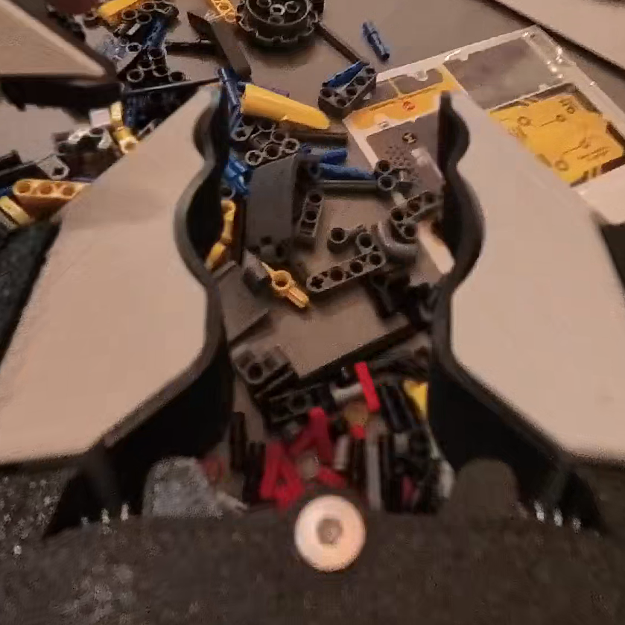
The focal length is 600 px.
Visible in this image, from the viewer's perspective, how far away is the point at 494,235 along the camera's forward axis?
0.090 m

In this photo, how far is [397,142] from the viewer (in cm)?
25.4

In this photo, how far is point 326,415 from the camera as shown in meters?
0.203

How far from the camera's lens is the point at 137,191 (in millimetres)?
99

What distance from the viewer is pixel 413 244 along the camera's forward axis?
22.7cm

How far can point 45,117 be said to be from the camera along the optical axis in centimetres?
24.7

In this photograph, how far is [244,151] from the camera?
245mm

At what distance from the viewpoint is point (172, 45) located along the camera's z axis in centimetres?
26.3
